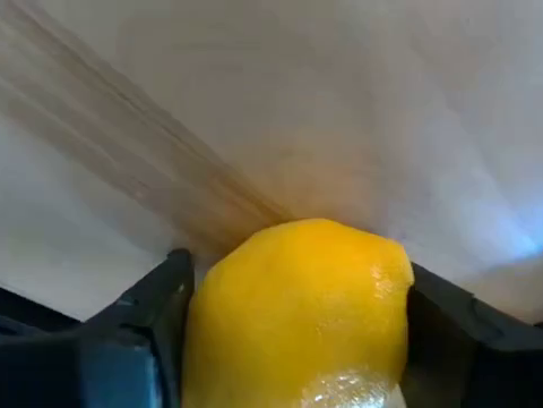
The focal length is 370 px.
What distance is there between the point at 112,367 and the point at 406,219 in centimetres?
8.3

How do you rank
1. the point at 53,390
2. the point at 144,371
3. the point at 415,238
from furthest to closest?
the point at 415,238
the point at 144,371
the point at 53,390

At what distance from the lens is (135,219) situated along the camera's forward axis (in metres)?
0.105

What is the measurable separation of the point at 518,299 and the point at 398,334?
0.247 ft

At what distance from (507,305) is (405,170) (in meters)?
0.038

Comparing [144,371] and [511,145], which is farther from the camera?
[511,145]

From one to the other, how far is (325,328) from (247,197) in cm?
3.9

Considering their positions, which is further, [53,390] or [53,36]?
[53,36]

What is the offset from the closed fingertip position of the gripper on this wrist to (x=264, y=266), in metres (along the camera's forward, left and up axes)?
(-0.024, 0.009, 0.004)

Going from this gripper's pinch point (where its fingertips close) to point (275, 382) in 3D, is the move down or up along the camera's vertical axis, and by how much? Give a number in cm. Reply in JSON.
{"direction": "down", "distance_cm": 1.8}

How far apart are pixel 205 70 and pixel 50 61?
0.105 feet

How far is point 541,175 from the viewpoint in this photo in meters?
0.095

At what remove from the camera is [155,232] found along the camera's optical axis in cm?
10.9

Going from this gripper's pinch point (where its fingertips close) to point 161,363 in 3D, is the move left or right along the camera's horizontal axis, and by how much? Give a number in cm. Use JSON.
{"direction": "left", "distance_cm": 2.9}

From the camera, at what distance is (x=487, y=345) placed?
0.219ft

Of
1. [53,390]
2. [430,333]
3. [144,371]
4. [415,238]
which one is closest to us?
[53,390]

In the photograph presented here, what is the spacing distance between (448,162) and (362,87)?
31 millimetres

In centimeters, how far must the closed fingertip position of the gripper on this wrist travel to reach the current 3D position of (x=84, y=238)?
6.5

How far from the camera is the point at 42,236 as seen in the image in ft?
0.360

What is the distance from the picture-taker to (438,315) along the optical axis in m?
0.080

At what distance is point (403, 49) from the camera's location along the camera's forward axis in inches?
2.90

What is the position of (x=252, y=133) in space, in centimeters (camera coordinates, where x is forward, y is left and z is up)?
(8.6, 0.4, 1.6)

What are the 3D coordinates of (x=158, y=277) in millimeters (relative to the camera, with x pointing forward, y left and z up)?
(83, 26, -16)

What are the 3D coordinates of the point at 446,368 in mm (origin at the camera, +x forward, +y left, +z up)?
(81, -38, -36)

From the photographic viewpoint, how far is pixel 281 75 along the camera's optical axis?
7.7cm

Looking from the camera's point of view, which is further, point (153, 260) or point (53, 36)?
point (153, 260)

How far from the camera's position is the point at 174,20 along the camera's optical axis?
0.228 ft
